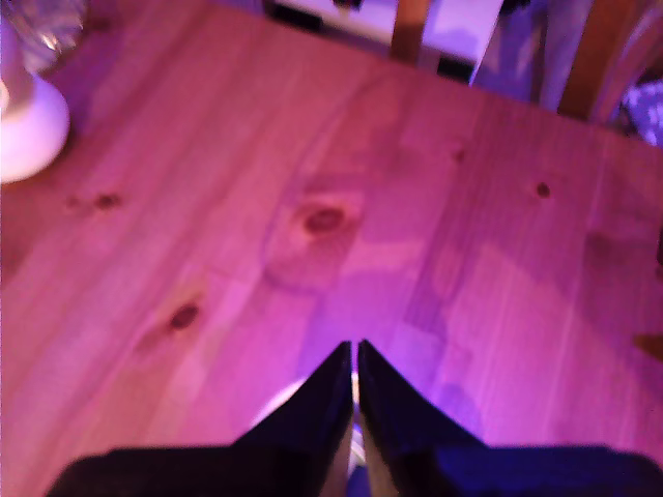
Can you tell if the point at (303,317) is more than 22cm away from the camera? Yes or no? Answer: Yes.
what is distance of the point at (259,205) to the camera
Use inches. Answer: Around 13.2in.
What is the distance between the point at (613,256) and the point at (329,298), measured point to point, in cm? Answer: Around 19.6cm.
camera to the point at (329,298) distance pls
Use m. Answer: Around 0.304m.
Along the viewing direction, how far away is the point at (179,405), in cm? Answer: Around 27.3cm.
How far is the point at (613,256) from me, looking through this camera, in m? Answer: Around 0.322m.
